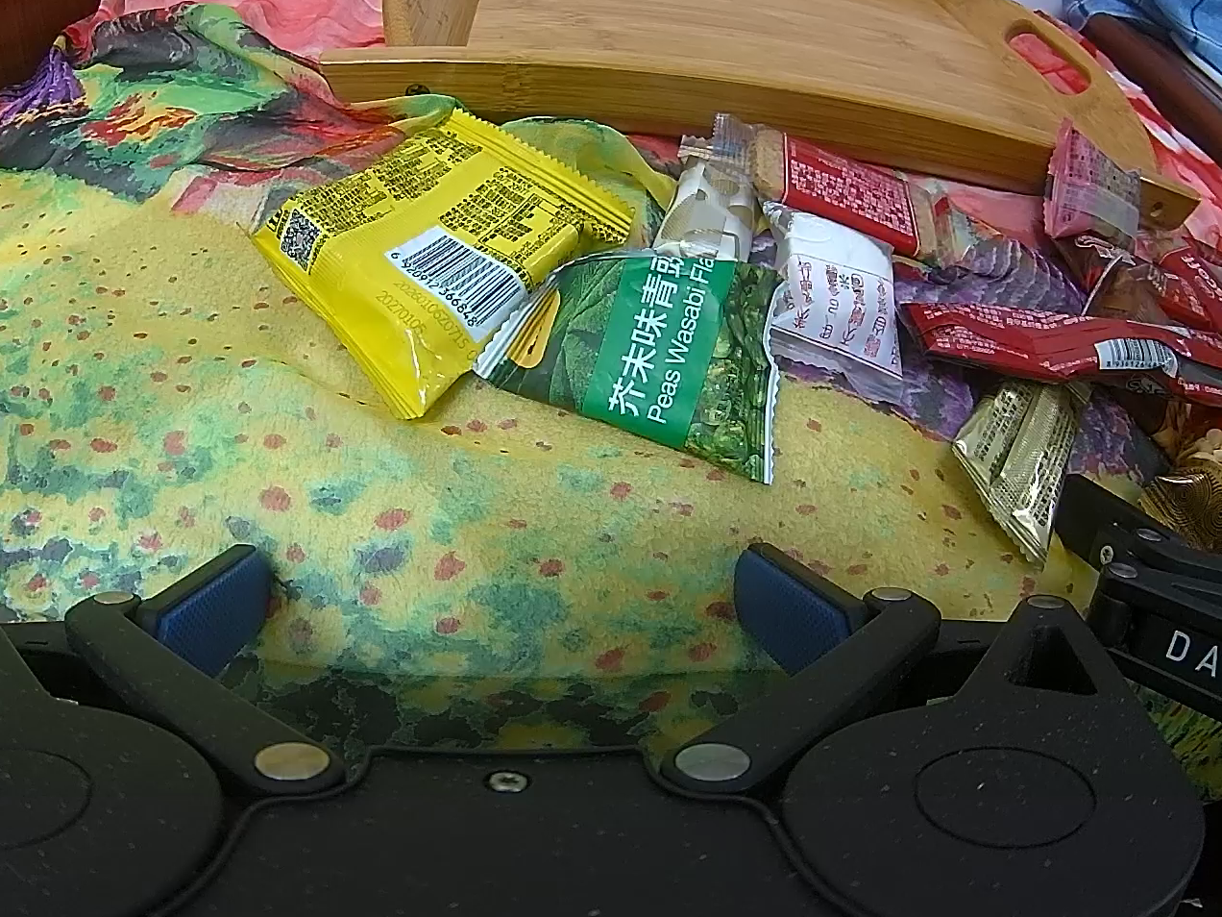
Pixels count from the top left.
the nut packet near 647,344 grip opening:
4 cm
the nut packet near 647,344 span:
6 cm
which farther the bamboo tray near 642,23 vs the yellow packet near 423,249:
the bamboo tray
